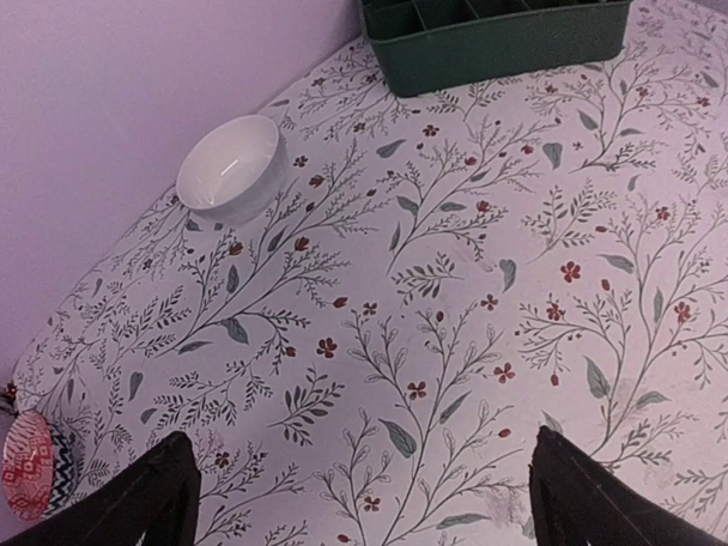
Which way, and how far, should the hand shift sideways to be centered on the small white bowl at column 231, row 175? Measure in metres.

Left by 0.141 metres

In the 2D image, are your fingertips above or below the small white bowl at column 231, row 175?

Below

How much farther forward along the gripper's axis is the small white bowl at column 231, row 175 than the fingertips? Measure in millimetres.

Approximately 345 millimetres

